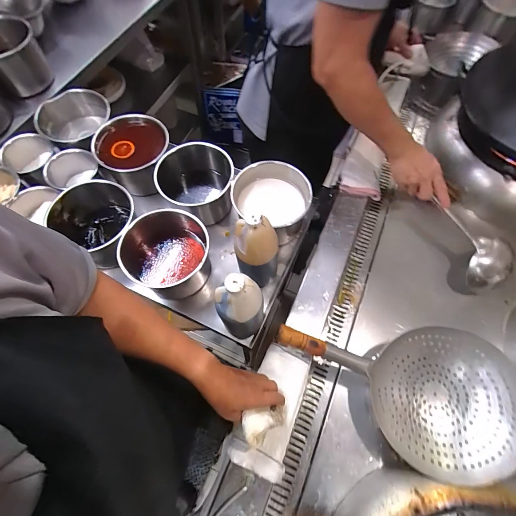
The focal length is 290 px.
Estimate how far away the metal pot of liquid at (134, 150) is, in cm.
72.5
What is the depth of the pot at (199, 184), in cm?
71.5
